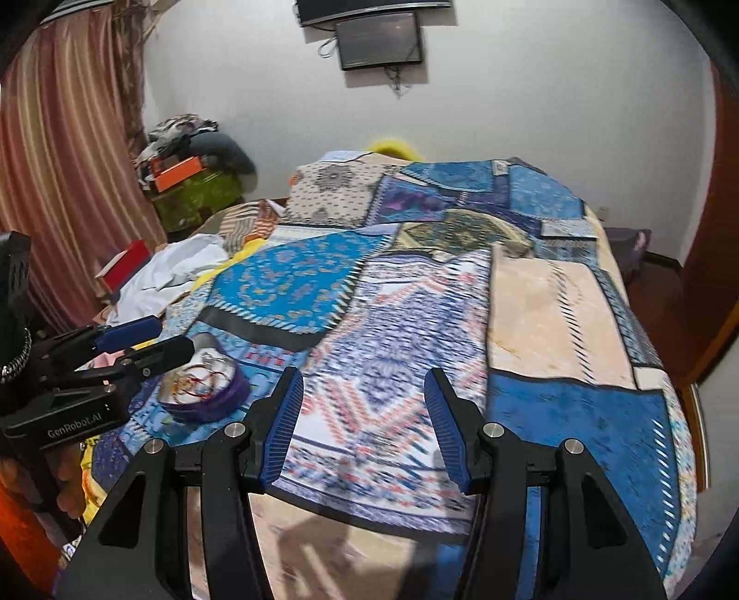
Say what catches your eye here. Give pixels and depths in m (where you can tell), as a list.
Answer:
- blue patchwork bedspread (578, 416): 0.160 m
- striped curtain (60, 162)
- orange box (178, 177): 1.228 m

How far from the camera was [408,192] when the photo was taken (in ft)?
2.148

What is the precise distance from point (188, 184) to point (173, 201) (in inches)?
6.83

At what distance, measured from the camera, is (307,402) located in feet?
0.690

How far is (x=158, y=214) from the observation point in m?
1.458

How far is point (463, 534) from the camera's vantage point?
108 mm

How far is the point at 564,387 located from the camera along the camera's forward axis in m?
0.182

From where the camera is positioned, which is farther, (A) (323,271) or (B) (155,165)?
(B) (155,165)

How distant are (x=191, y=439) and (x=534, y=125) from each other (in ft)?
5.391

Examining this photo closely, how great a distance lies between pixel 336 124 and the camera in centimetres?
132.0

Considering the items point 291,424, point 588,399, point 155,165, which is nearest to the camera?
point 291,424

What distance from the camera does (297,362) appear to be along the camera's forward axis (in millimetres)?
285

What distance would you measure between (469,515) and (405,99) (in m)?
1.534

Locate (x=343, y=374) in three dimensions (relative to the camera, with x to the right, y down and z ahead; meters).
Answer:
(-0.013, 0.054, 0.221)

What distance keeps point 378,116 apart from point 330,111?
10.40 inches

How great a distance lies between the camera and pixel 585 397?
0.170 meters

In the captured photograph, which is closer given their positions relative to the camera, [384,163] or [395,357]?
[395,357]

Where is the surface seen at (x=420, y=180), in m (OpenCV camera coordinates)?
(0.157, -0.328, 0.685)
